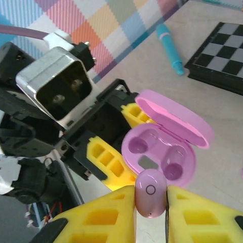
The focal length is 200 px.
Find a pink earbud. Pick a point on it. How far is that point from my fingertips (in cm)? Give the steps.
Where the fingertips would meet: at (150, 197), depth ≈ 9.3 cm
Pink earbud: at (150, 195), depth ≈ 8.7 cm
Forward = object depth - fingertip depth = 8.7 - 9.3 = -0.6 cm
Right of the fingertips ≈ 0.0 cm
Down from the fingertips ≈ -0.3 cm
Total distance = sqrt(forward^2 + right^2 + down^2) = sqrt((-0.6)^2 + 0.0^2 + (-0.3)^2) = 0.7 cm
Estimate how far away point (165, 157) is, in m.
0.142
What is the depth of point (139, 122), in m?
0.172
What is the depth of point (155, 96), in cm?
12.4
